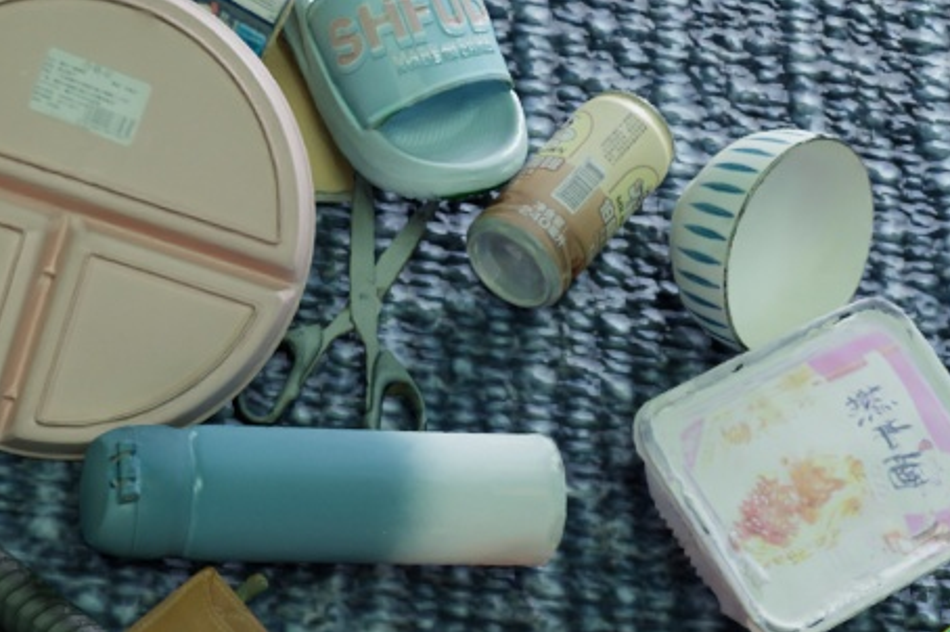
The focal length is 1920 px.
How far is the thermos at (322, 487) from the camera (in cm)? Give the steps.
Edges: (79, 493), (567, 493)
True span across the view ≈ 22.5 cm
Span in the image = 567 - 79 = 488 px
Depth = focal length · true span / span in the image = 1920 · 22.5 / 488 = 88.5 cm
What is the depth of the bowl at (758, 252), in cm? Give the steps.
Edges: (758, 131), (758, 348)
True span across the view ≈ 11.1 cm
Span in the image = 348 - 131 = 217 px
Depth = focal length · true span / span in the image = 1920 · 11.1 / 217 = 98.2 cm
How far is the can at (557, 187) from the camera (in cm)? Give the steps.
Edges: (656, 106), (489, 289)
True span across the view ≈ 12.7 cm
Span in the image = √((656 - 489)² + (289 - 106)²) = 248 px
Depth = focal length · true span / span in the image = 1920 · 12.7 / 248 = 98.3 cm
